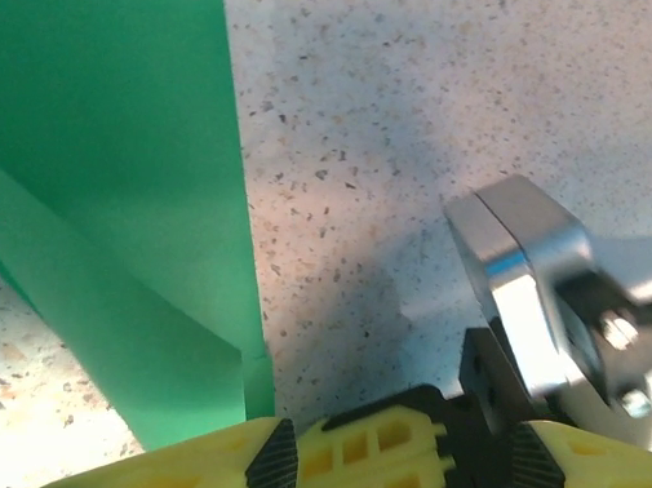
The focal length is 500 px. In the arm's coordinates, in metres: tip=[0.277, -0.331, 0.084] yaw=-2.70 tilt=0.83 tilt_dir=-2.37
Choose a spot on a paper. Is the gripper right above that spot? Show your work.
Paper: pixel (116, 208)
Going straight down, the gripper lands at: (224, 337)
Error right in the image ≈ -0.024 m
Error up in the image ≈ 0.039 m
Image right, in the arm's axes = (cos(yaw), sin(yaw)) = (cos(-2.70), sin(-2.70)) = (-0.904, -0.427)
Image up, in the arm's axes = (-sin(yaw), cos(yaw)) = (0.427, -0.904)
Move = error right × image right + error up × image up = -0.024 × (-0.904, -0.427) + 0.039 × (0.427, -0.904) = (0.038, -0.025) m
Target = tip + move = (0.277, -0.331) + (0.038, -0.025) = (0.315, -0.356) m
Length of the move = √(0.038² + (-0.025)²) = 0.045 m
Lined up (within 0.02 m)? 0.045 ≥ 0.02, so no
